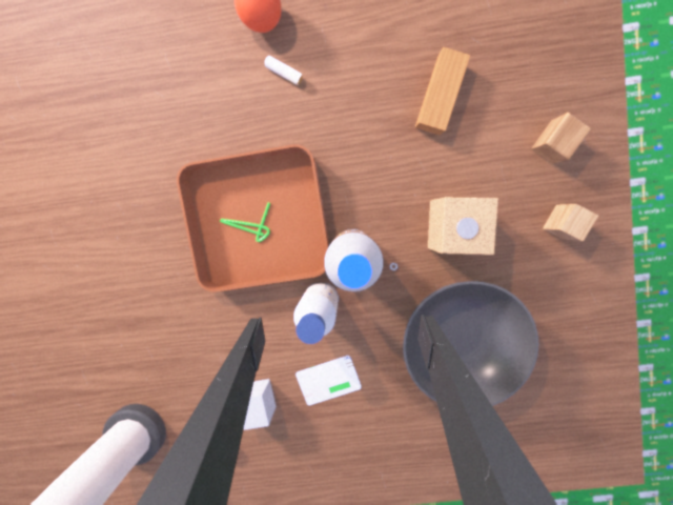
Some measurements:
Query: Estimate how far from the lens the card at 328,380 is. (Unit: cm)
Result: around 48.5 centimetres
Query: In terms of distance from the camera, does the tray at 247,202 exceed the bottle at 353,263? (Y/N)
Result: Y
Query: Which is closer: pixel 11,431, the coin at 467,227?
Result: the coin at 467,227
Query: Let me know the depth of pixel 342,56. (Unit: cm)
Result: around 43.7 centimetres
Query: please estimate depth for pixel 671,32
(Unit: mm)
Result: around 1201 millimetres
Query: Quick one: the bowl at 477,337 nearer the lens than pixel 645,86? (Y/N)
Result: Y
